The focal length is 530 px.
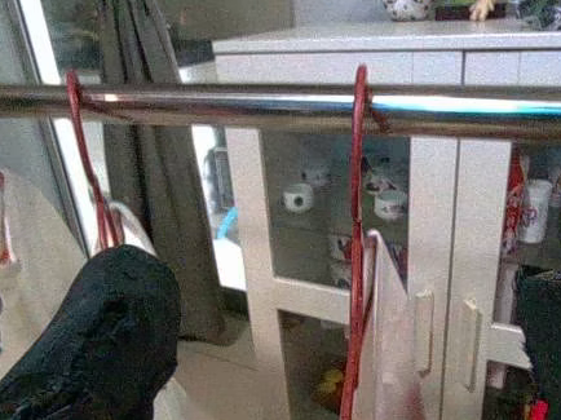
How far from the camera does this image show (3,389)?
6.6 cm

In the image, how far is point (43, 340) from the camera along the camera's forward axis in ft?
0.269

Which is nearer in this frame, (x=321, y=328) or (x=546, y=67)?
(x=546, y=67)

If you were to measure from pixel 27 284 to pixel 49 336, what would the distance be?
39.3cm

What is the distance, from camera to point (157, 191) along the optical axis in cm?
133.5

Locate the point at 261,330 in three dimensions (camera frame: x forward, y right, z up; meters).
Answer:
(0.967, -0.034, -0.224)

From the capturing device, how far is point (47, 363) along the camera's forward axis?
0.068 metres

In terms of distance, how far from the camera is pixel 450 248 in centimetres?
72.8

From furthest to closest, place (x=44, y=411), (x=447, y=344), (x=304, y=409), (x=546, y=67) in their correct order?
(x=304, y=409) → (x=447, y=344) → (x=546, y=67) → (x=44, y=411)

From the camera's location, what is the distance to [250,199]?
88.3 centimetres

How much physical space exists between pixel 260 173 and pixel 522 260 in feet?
1.350

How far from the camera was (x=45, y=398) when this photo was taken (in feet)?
0.202

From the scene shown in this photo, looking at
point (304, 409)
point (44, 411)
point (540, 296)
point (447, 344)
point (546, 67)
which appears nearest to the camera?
point (44, 411)

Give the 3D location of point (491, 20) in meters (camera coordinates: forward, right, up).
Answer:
(0.770, 0.314, 0.282)

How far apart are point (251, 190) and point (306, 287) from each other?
18.8cm

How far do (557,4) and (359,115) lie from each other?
46.5 cm

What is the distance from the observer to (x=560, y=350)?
3.40 inches

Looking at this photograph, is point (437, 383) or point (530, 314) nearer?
point (530, 314)

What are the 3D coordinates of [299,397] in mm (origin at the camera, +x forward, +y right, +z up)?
(1032, 38, -376)

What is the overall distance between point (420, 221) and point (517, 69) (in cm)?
24.0

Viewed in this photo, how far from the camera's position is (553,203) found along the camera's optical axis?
0.723m

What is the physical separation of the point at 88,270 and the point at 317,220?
81.0 centimetres

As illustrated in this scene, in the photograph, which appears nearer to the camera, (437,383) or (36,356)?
(36,356)
